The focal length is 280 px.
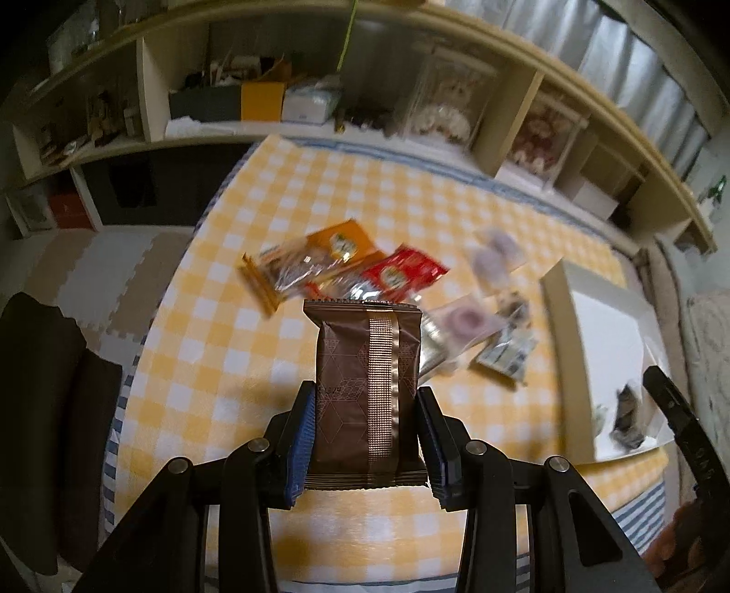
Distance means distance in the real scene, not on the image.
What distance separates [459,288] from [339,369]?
0.25 m

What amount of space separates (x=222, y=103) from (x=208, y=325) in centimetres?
46.8

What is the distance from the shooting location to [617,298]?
1.241ft

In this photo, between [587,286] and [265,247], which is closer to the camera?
[265,247]

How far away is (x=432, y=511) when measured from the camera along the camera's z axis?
196 millimetres

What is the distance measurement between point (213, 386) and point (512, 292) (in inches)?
13.58

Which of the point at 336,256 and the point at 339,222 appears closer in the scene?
the point at 336,256

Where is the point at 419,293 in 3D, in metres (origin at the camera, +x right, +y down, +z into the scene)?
(0.057, -0.004, 0.312)

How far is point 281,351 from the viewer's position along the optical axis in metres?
0.24

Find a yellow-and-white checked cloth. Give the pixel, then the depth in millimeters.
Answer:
(219, 348), 231 millimeters

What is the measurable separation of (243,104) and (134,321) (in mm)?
460

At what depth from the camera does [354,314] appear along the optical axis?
11.8 cm

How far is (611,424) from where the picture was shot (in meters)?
0.28

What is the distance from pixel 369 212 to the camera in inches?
14.22

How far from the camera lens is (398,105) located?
0.49m

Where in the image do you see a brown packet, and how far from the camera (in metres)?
[368,389], 0.108 metres

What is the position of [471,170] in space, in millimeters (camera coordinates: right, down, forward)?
(194, -235, 487)

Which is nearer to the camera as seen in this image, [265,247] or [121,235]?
[265,247]

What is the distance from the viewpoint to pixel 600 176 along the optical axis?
54.0cm
